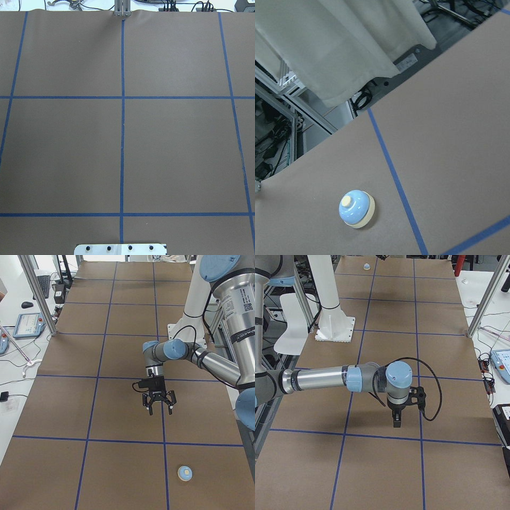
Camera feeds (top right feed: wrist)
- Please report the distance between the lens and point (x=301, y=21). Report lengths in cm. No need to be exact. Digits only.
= 104
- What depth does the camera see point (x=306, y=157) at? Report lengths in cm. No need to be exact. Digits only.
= 68
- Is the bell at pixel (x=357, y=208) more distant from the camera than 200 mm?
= Yes.
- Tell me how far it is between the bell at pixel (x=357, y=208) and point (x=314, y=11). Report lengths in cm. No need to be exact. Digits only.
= 89
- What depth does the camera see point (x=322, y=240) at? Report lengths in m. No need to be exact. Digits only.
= 0.48
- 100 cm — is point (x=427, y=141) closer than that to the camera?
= Yes.
